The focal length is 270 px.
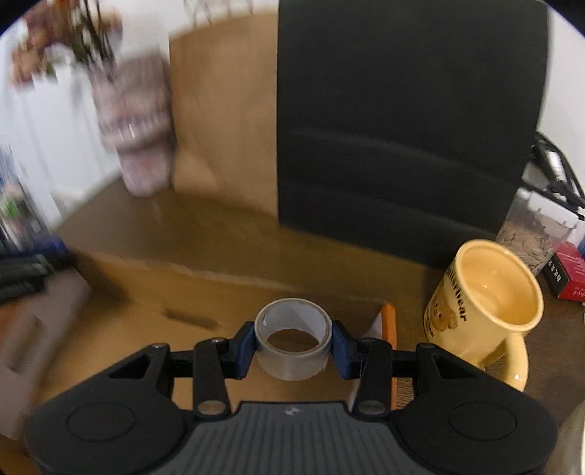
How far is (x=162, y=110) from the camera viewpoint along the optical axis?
1.107ft

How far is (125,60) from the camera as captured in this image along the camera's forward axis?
0.793 ft

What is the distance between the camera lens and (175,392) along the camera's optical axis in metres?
0.185

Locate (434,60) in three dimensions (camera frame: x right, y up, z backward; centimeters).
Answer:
(11.5, 16.6, -15.3)

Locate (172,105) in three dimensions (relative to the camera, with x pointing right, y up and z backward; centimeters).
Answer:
(-19.1, 24.8, -34.4)

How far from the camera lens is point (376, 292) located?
0.875ft

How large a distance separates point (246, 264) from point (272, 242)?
44mm

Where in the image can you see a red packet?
(569,270)

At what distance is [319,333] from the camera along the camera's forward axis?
0.488ft

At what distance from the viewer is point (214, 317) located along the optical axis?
0.231 metres

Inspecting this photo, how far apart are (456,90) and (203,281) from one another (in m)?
0.261

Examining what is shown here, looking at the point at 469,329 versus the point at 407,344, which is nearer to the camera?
the point at 469,329

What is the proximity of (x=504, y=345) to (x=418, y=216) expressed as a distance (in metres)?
0.157

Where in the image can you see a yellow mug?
(486, 303)

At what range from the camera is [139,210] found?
0.375 meters

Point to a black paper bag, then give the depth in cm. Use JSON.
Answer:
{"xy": [410, 117], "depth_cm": 19.8}

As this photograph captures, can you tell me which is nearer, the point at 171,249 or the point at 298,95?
the point at 298,95

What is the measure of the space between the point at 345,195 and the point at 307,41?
6.48 inches

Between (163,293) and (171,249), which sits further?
(171,249)

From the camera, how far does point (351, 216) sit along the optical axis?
29.2 centimetres
